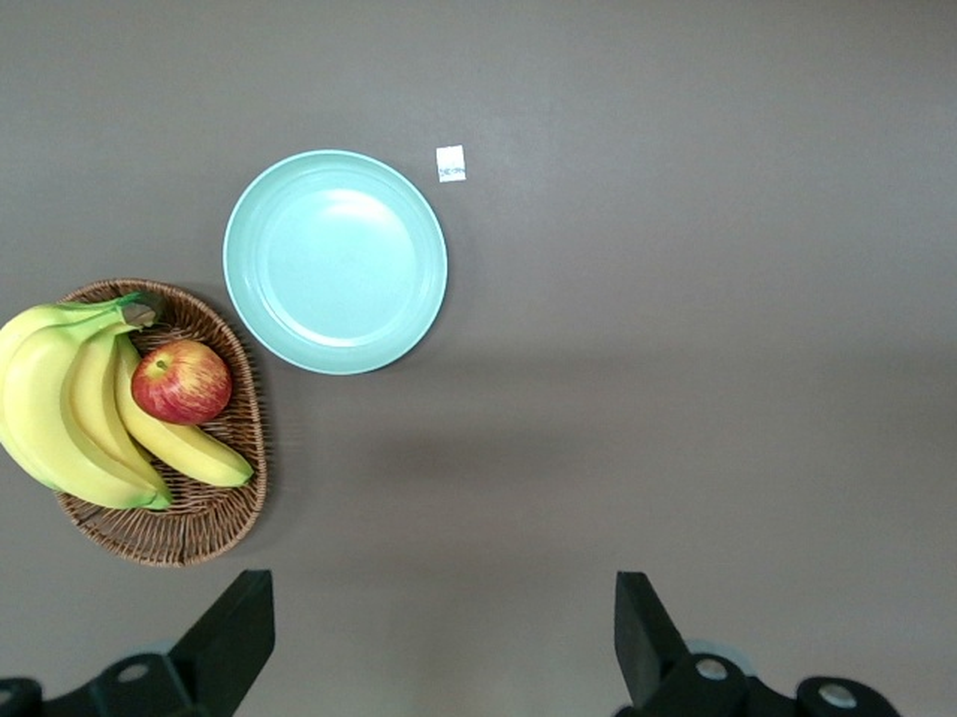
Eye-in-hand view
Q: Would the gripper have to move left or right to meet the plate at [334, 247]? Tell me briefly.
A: For alignment with the plate at [334, 247], the direction of travel is left.
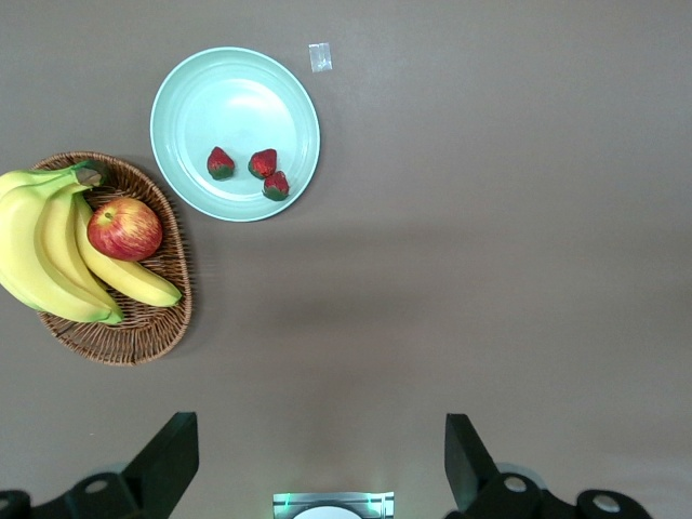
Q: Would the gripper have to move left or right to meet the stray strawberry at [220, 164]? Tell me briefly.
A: For alignment with the stray strawberry at [220, 164], the direction of travel is left.
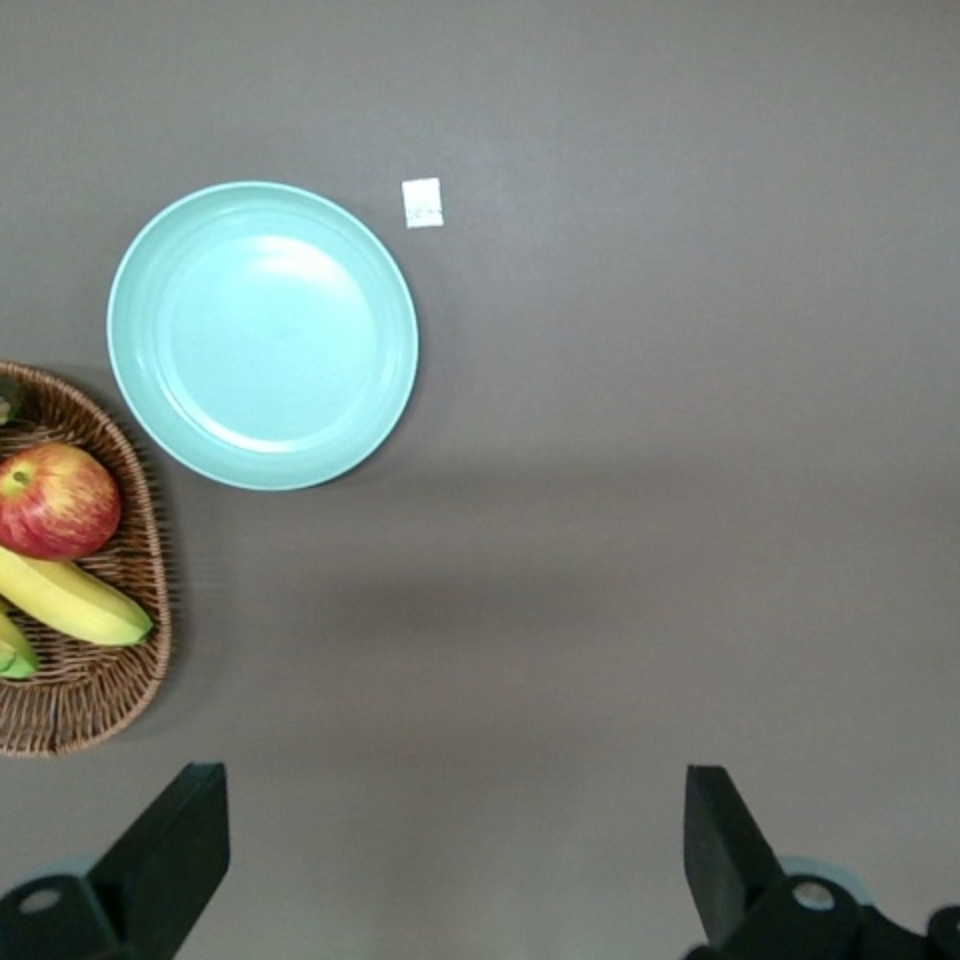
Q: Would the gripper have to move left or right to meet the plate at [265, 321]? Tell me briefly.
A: For alignment with the plate at [265, 321], the direction of travel is left.
